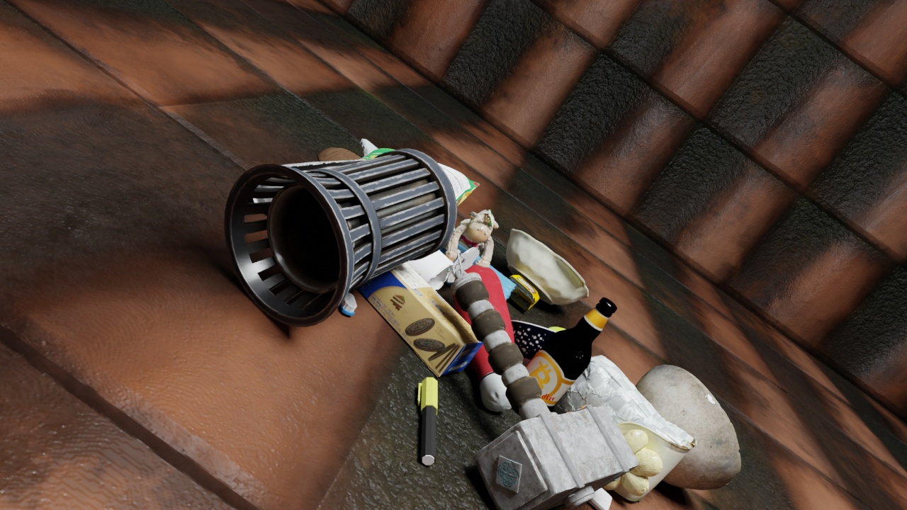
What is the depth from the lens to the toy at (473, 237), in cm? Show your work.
Edge pixels: (487, 209), (475, 264)
Real size parallel to the image plane ≈ 8.8 cm
Size in pixels = sqrt((487 - 475)^2 + (264 - 209)^2) = 56 px
Focal length ≈ 650 px
Distance from the camera = focal length * real size / size in pixels = 650 * 8.8 / 56 = 102.1 cm
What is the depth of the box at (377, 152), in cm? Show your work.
Edge pixels: (360, 147), (449, 175)
Real size parallel to the image plane ≈ 18.0 cm
Size in pixels = sqrt((449 - 360)^2 + (175 - 147)^2) = 93 px
Distance from the camera = focal length * real size / size in pixels = 650 * 18.0 / 93 = 125.8 cm
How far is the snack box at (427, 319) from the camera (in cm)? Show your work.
Edge pixels: (382, 274), (466, 367)
Real size parallel to the image plane ≈ 16.1 cm
Size in pixels = sqrt((466 - 382)^2 + (367 - 274)^2) = 125 px
Distance from the camera = focal length * real size / size in pixels = 650 * 16.1 / 125 = 83.7 cm
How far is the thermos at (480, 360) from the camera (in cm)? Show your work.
Edge pixels: (471, 265), (510, 409)
Real size parallel to the image plane ≈ 19.9 cm
Size in pixels = sqrt((510 - 471)^2 + (409 - 265)^2) = 149 px
Distance from the camera = focal length * real size / size in pixels = 650 * 19.9 / 149 = 86.8 cm
